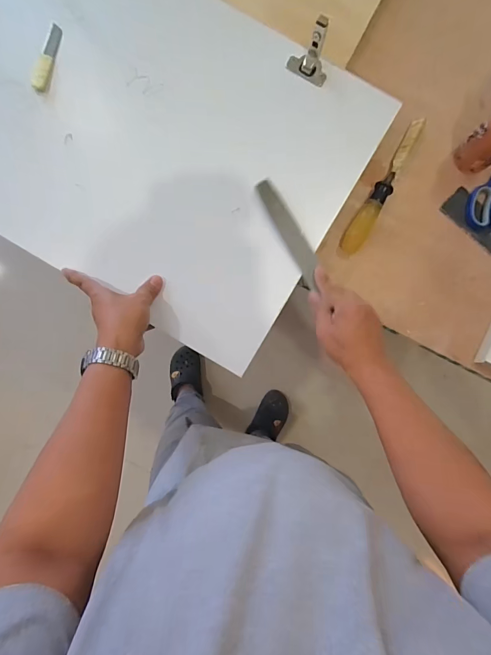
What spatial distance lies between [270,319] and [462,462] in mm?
277

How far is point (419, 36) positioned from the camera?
57.5 cm

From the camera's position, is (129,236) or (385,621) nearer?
(385,621)

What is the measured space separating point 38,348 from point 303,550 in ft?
6.588

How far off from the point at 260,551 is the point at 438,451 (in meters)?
0.223

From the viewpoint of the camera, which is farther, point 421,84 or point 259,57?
point 421,84

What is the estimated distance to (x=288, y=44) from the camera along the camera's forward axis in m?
0.518

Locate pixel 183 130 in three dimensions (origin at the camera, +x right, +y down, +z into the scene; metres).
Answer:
(-0.092, -0.294, 0.522)

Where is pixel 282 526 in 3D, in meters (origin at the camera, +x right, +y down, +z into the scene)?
(0.028, 0.153, 0.270)

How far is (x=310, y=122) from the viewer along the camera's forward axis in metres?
0.543

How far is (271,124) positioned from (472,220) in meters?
0.343

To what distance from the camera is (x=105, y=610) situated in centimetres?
22.0

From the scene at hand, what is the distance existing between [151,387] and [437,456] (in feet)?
3.234

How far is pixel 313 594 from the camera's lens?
22.5cm

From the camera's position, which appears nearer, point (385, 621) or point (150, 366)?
point (385, 621)

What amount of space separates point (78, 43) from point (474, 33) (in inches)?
24.69

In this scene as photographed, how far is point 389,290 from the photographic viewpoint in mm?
541

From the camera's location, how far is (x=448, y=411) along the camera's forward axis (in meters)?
1.292

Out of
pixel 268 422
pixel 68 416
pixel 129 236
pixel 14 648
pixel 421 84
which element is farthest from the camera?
pixel 268 422

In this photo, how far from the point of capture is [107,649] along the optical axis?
0.624ft

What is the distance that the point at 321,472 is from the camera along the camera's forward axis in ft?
1.225

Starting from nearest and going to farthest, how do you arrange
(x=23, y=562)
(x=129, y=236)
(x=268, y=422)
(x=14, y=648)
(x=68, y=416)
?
(x=14, y=648)
(x=23, y=562)
(x=68, y=416)
(x=129, y=236)
(x=268, y=422)

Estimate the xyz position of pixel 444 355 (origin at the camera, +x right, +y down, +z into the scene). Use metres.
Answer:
(0.300, 0.043, 0.529)
